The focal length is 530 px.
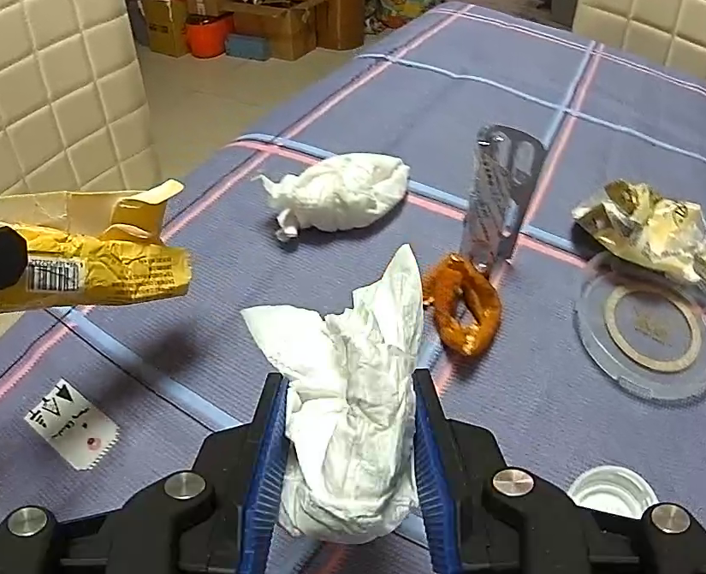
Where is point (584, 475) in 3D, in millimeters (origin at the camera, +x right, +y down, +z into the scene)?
(86, 71, 175)

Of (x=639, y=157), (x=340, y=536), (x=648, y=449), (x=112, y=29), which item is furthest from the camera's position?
(x=112, y=29)

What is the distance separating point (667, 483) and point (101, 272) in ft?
0.752

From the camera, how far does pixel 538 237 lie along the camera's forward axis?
0.272 metres

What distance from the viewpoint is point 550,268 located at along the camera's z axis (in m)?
0.257

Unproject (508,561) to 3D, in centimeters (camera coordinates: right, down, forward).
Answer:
(2.2, 3.9, 6.5)

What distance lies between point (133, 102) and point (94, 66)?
7.9 cm

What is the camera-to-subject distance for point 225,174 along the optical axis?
11.97 inches

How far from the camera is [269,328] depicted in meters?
0.127

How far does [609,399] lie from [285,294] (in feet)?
0.503

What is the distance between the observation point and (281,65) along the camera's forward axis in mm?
2131

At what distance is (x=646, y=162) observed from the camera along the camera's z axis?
1.079 ft

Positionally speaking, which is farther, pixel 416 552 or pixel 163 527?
pixel 416 552

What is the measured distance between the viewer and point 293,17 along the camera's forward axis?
202.1cm

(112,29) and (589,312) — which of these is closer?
(589,312)

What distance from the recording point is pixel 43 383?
0.203m

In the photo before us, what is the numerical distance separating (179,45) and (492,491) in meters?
2.561
